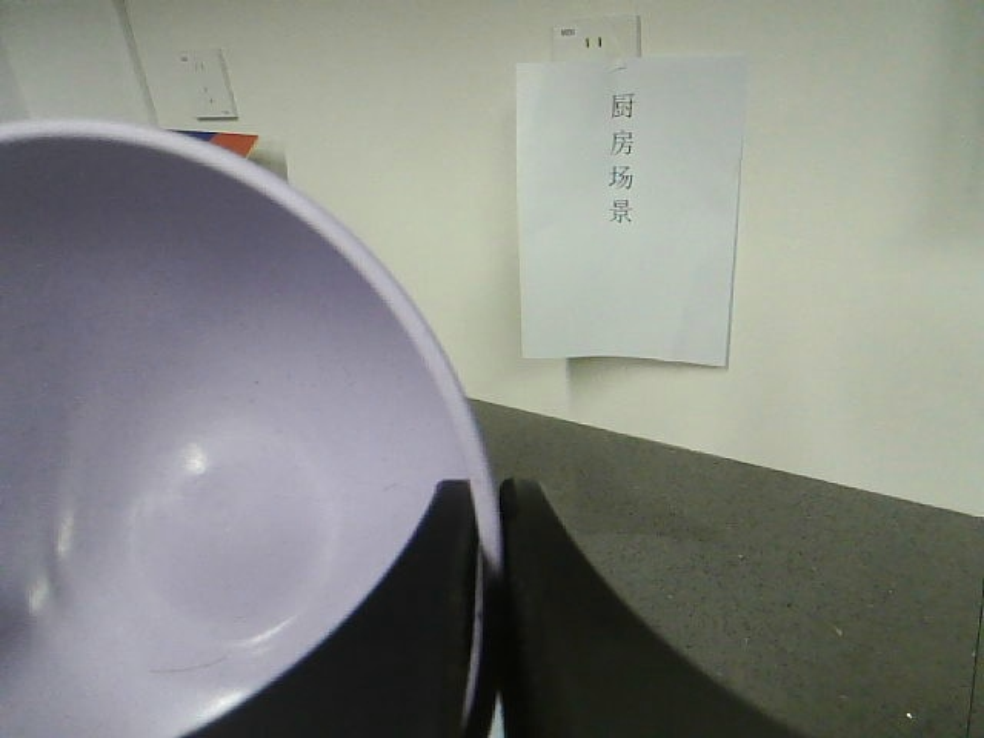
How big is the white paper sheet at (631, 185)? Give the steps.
Physical span ≈ 29.5 cm
Edge pixels: (631, 60), (631, 355)
Span in the image = 355 - 60 = 295 px
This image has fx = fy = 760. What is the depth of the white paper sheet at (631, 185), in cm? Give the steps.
Depth = focal length × physical span / span in the image = 760 × 29.5 / 295 = 76.0 cm
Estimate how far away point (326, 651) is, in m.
0.071
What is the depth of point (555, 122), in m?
0.713
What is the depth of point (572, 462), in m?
0.837
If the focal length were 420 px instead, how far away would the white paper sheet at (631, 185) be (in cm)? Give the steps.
Depth = focal length × physical span / span in the image = 420 × 29.5 / 295 = 42.0 cm
